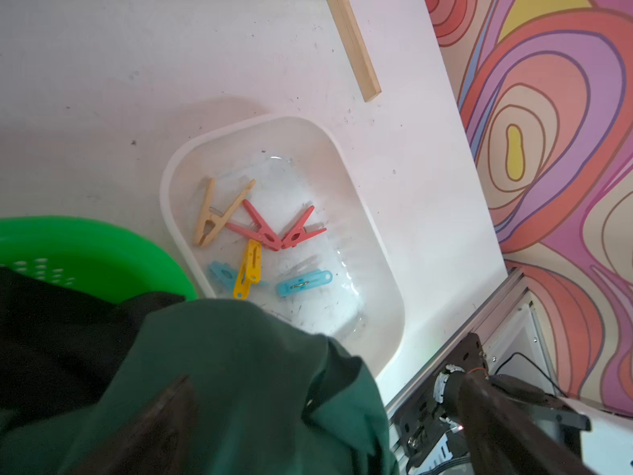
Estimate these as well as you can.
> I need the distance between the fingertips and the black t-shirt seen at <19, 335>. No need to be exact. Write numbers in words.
Fourteen centimetres.
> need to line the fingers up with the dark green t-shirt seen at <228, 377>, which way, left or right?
Left.
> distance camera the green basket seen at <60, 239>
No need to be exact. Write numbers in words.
Thirteen centimetres.
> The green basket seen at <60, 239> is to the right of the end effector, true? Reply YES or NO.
NO.
